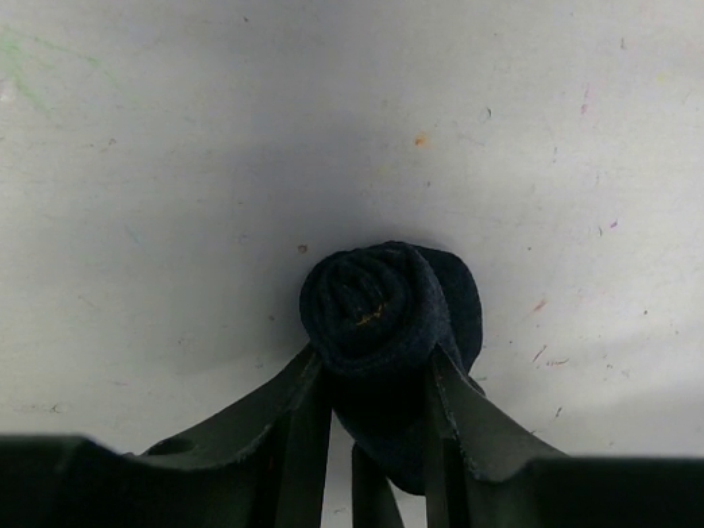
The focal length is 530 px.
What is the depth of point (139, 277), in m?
0.128
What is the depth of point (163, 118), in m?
0.112
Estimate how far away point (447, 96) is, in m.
0.140
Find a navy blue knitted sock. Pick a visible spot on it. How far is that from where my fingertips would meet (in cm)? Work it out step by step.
Where the fingertips would meet: pixel (378, 351), depth ≈ 14.9 cm
Navy blue knitted sock: pixel (382, 304), depth ≈ 13.7 cm
Forward = object depth - fingertip depth = 13.7 - 14.9 = -1.2 cm
Right of the fingertips ≈ 0.1 cm
Down from the fingertips ≈ -1.4 cm
Straight-line distance = √(forward² + right² + down²) = √((-1.2)² + 0.1² + (-1.4)²) = 1.8 cm
